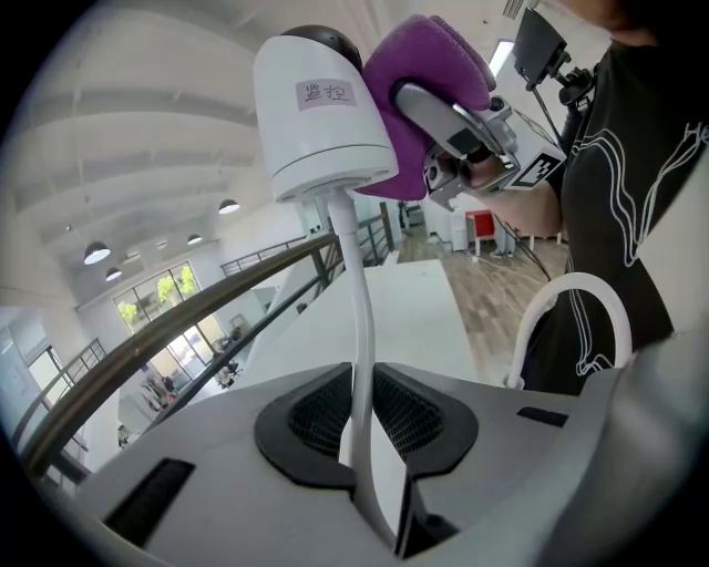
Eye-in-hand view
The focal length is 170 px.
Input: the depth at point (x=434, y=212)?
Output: The camera is 418.1 centimeters from point (x=434, y=212).
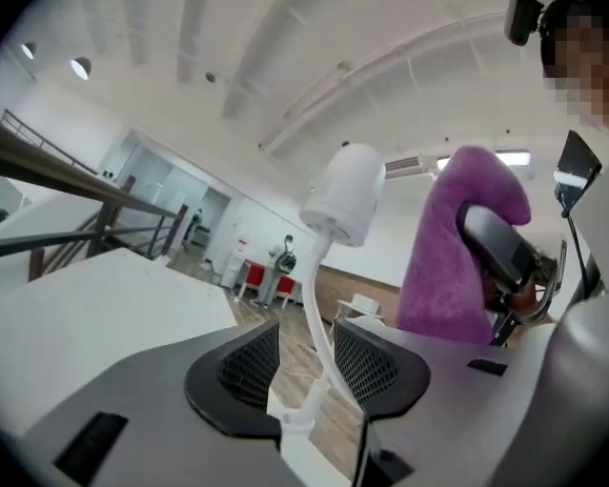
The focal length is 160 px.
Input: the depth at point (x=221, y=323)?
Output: The camera is 54.8 centimeters from point (x=221, y=323).
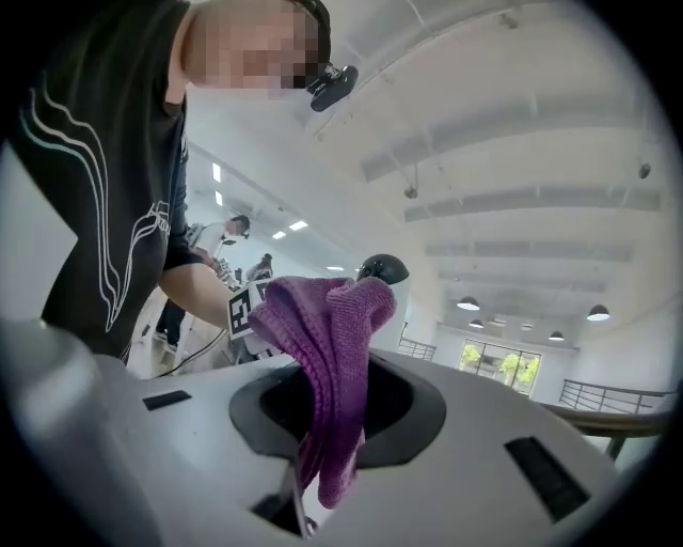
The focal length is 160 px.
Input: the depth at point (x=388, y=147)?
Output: The camera is 219.2 centimeters from point (x=388, y=147).
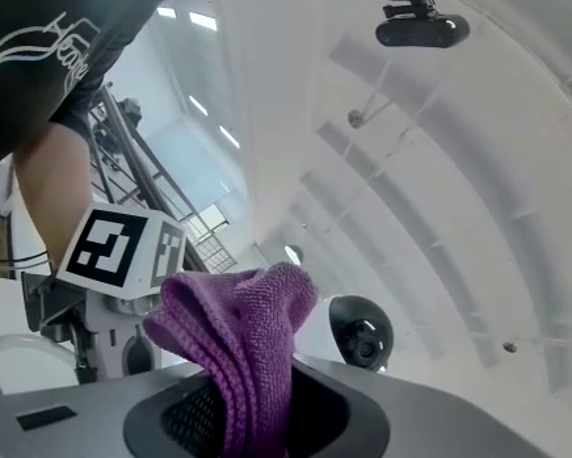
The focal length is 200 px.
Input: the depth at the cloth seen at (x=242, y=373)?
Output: The camera is 6.4 centimeters from the cloth seen at (x=242, y=373).
